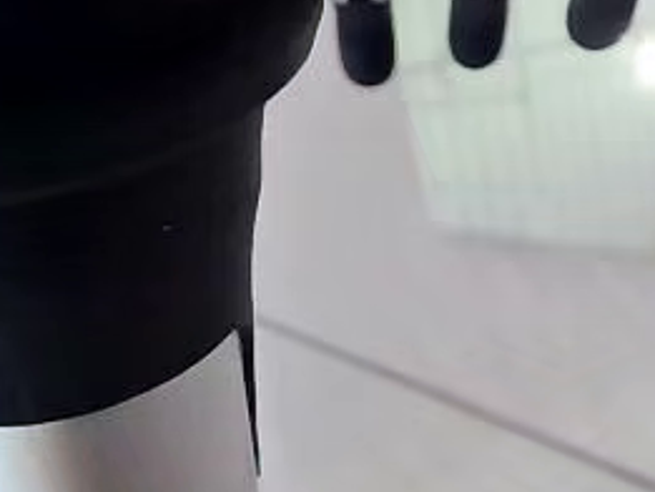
Find the real distance, not the image one, between pixel (513, 242) and pixel (580, 365).
13.3 centimeters
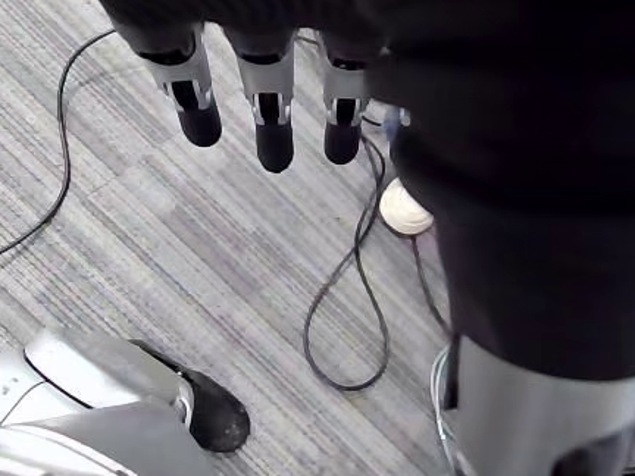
Find the real distance, not the image one, between pixel (415, 429) and pixel (255, 260).
34.3 centimeters
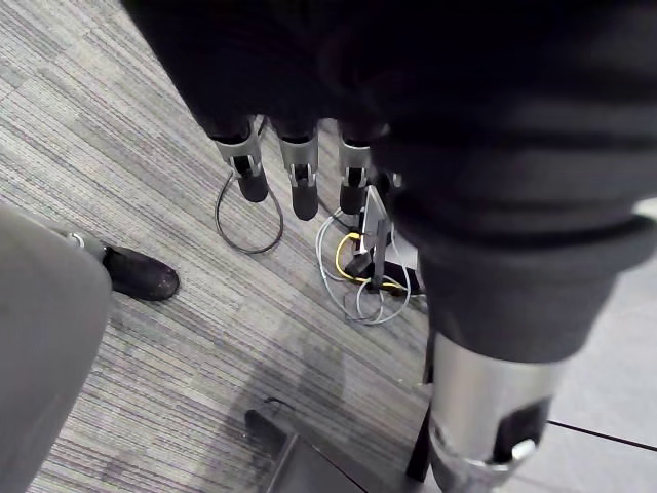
Find the real distance, not the image one, between pixel (425, 323) and pixel (360, 402).
26.5 centimeters
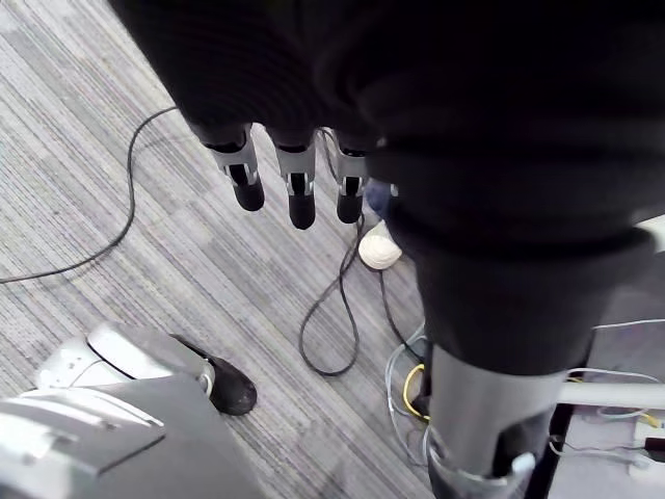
Find the real distance, not the image one, between pixel (346, 406) and pixel (340, 460).
9.3 centimeters
